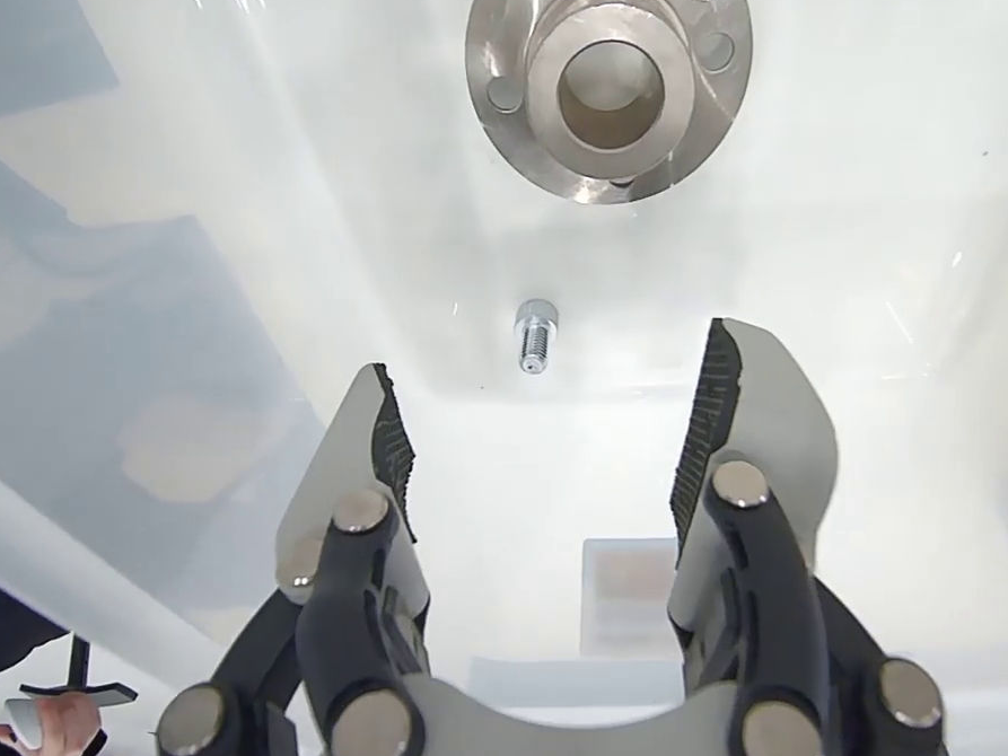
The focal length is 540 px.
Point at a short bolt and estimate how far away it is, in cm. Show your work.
Position in the image: (532, 336)
Edges: (524, 372), (542, 299)
Apparent span = √((542 − 524)² + (372 − 299)²) = 75 px
Real span ≈ 2.2 cm
Distance = focal length × real span ÷ apparent span = 540 × 2.2 ÷ 75 = 15.8 cm
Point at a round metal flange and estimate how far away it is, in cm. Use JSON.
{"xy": [607, 47], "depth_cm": 9.3}
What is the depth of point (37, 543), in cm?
6.7
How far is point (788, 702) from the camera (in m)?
0.061
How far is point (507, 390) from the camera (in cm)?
17.9
